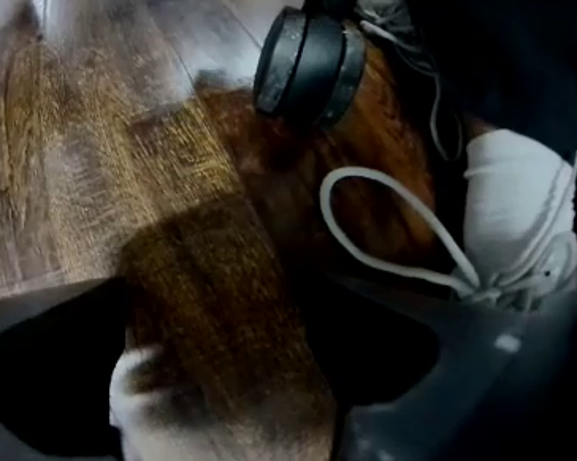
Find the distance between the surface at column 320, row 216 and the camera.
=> about 0.137 m
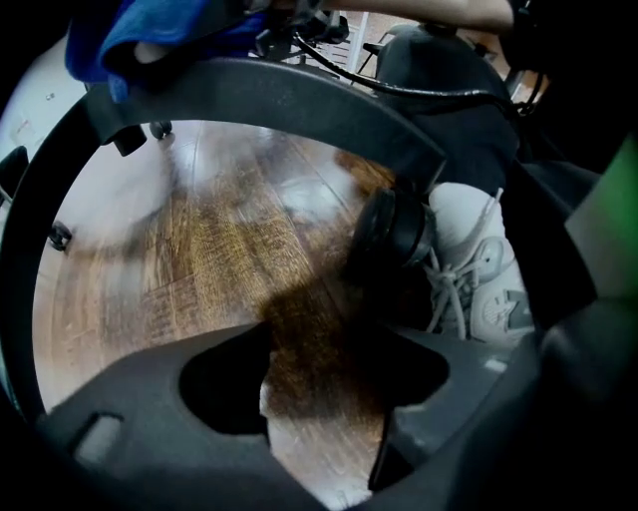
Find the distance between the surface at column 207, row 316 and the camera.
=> about 0.095 m
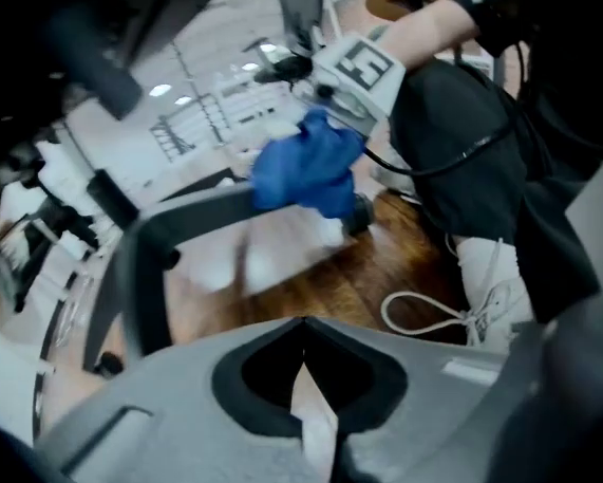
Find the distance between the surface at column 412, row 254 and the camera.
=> about 0.215 m
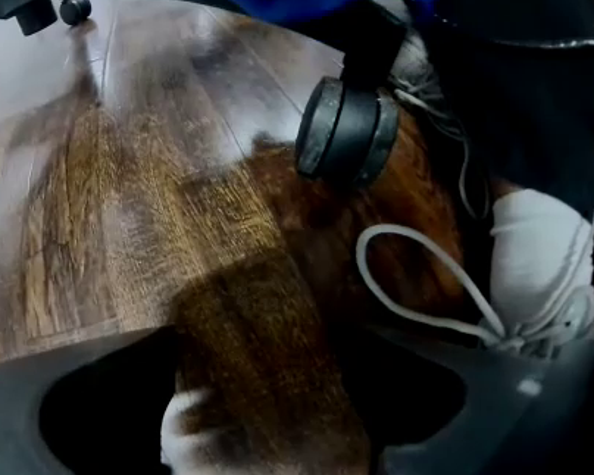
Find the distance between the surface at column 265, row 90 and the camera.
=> about 0.173 m
